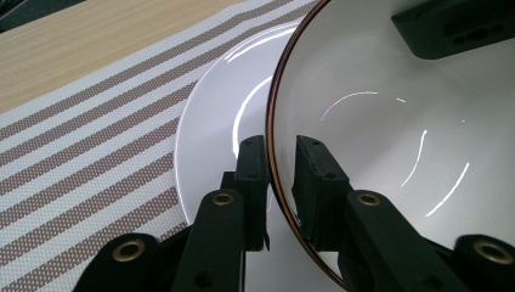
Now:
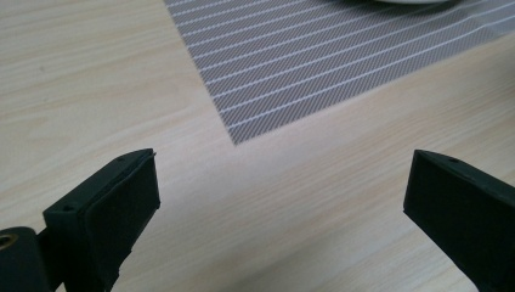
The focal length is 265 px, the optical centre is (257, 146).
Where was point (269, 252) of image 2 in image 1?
out of view
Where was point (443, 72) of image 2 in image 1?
out of view
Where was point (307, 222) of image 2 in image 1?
out of view
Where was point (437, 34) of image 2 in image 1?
out of view
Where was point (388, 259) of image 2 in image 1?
out of view
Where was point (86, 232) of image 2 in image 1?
on the gripper
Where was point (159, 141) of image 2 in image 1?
out of view
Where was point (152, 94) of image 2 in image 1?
out of view
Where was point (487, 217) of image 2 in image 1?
on the gripper
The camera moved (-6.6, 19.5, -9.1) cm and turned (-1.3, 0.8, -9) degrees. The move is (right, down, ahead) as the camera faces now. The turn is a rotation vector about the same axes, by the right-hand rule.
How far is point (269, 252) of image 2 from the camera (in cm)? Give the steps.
Same point in image 1: out of view, so can't triangulate
Estimated depth ≈ 13.2 cm
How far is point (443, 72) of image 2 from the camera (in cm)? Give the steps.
Same point in image 1: out of view, so can't triangulate
Estimated depth ≈ 18.9 cm
